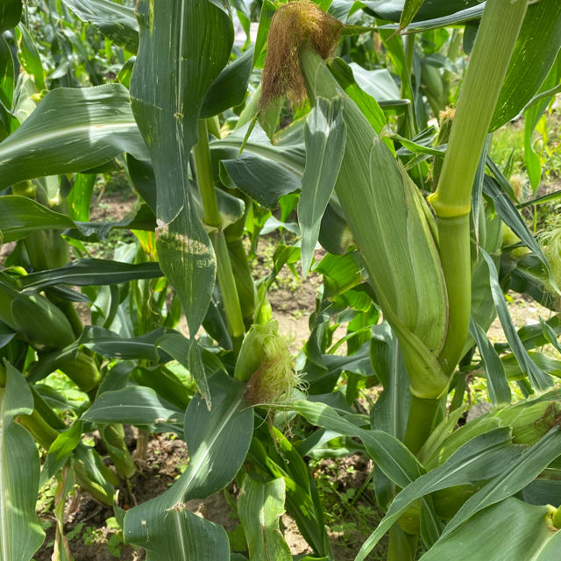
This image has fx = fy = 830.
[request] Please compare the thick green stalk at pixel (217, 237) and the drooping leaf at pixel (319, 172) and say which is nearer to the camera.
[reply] The drooping leaf.
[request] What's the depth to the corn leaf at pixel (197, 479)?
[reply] ~798 millimetres.
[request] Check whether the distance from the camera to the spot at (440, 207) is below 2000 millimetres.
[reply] Yes.
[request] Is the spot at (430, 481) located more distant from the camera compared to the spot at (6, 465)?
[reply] No.
